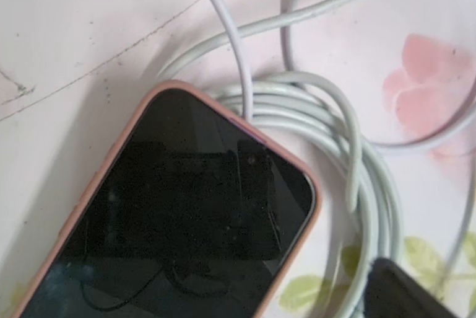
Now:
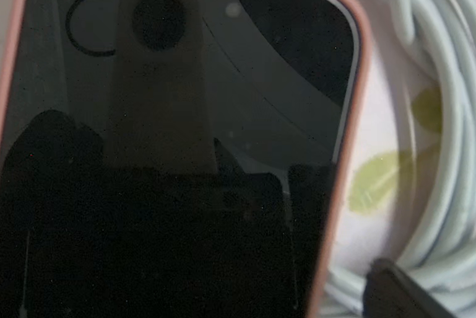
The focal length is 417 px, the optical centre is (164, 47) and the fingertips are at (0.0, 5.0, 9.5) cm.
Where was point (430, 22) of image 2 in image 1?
[367, 205]
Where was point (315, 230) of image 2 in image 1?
[254, 303]
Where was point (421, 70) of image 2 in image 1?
[354, 232]
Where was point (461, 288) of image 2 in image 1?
out of view
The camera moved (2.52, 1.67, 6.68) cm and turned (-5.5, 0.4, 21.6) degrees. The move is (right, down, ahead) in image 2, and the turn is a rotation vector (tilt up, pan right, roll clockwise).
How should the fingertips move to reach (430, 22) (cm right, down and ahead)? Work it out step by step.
Match in image 1: (367, 205)
Lens distortion: small, but non-square pixels can throw off triangulation
Depth: about 11.6 cm
Right of the camera = (x - centre x) * depth / focal length = (430 - 164) * 11.6 / 417 = 7.4 cm
Down from the camera = (y - centre y) * depth / focal length = (22 - 47) * 11.6 / 417 = -0.7 cm
Offset = (right, down, depth) - fingertips = (7.4, -0.7, 11.6) - (0.0, 5.0, 9.5) = (7.4, -5.7, 2.1) cm
Between the fingers? no
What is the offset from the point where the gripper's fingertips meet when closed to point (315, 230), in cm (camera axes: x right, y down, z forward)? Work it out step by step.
Match in image 1: (254, 303)
Lens distortion: small, but non-square pixels can throw off triangulation
Depth: about 8.9 cm
Right of the camera: about 3.2 cm
Down from the camera: about 3.7 cm
Offset = (right, down, depth) - fingertips = (3.2, 3.7, 8.9) - (0.0, 5.0, 9.5) = (3.2, -1.3, -0.6) cm
Between the fingers? maybe
